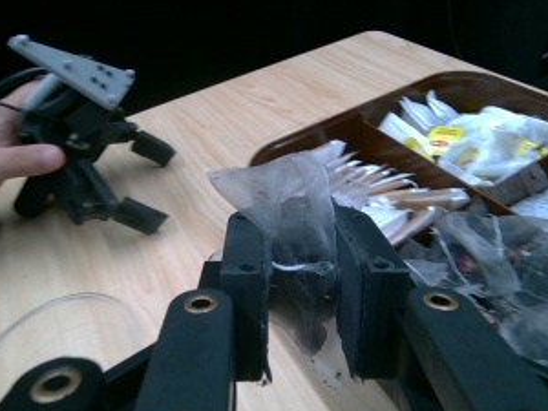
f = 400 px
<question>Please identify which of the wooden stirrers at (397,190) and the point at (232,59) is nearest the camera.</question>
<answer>the wooden stirrers at (397,190)</answer>
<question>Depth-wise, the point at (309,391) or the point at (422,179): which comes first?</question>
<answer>the point at (309,391)</answer>
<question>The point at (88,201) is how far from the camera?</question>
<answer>0.292 metres</answer>
